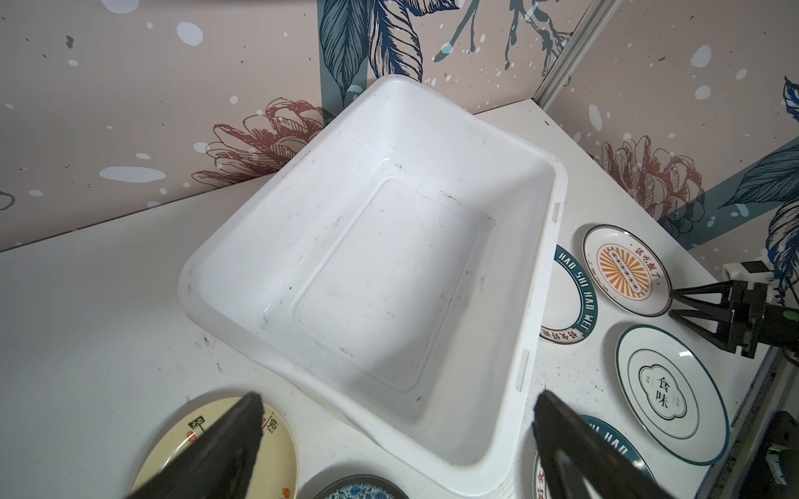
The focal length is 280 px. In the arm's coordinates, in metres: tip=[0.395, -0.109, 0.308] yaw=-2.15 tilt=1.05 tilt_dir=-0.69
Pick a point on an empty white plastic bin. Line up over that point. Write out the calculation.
Empty white plastic bin: at (389, 277)
Where the gripper would land: (360, 424)
Error right in the picture ≈ 0.044 m
Error up in the picture ≈ 0.184 m
Picture right, in the arm's axes = (cos(yaw), sin(yaw)) = (cos(-2.15), sin(-2.15)) = (-0.547, -0.837)
Picture up, in the arm's axes = (-sin(yaw), cos(yaw)) = (0.837, -0.547)
Move = error right · picture right + error up · picture up = 0.044 · (-0.547, -0.837) + 0.184 · (0.837, -0.547) = (0.130, -0.137) m
New position = tip + move = (0.395, -0.109) + (0.130, -0.137) = (0.525, -0.246) m
Length of the move = √(0.130² + (-0.137)²) = 0.189 m
Lined up already (within 0.02 m)? 0.189 ≥ 0.02, so no
